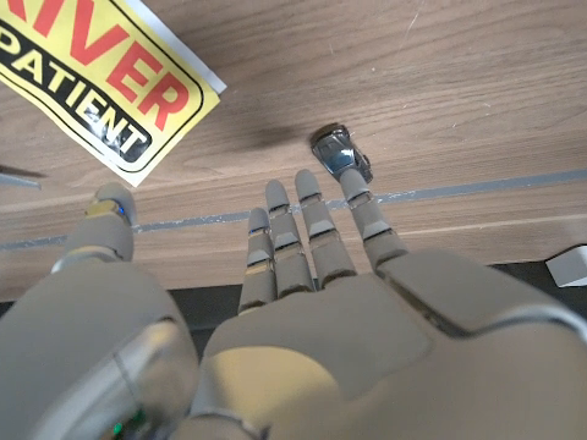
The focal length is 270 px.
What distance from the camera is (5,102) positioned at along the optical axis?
16.7cm

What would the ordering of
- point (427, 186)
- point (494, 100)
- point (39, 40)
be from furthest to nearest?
point (427, 186)
point (494, 100)
point (39, 40)

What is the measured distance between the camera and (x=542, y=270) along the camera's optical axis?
0.549 metres

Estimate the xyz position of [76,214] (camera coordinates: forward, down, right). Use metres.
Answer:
(0.288, -0.006, -0.257)

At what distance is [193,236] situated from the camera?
14.28 inches

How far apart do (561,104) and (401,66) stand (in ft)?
0.459

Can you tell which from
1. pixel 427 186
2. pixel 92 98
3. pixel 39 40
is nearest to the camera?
pixel 39 40

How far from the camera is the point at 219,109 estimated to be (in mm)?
199

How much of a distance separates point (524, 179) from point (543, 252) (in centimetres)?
27.8

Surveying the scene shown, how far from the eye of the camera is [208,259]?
43.4cm

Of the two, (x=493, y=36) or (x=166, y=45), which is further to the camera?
(x=493, y=36)

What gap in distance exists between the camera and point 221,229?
1.156 ft

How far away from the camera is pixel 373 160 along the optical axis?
10.62 inches

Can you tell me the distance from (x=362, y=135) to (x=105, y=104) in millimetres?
197

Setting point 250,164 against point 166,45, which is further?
point 250,164

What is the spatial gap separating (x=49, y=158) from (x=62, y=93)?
8.5 centimetres

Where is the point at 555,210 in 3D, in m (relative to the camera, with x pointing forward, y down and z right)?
(0.398, -0.010, 0.326)

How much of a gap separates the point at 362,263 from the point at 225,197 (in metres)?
0.288

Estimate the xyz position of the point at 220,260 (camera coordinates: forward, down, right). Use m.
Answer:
(0.442, 0.063, -0.124)

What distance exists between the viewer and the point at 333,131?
22.1 cm

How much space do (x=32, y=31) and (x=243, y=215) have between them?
230mm

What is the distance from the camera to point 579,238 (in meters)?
0.486

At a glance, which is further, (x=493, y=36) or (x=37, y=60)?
(x=493, y=36)
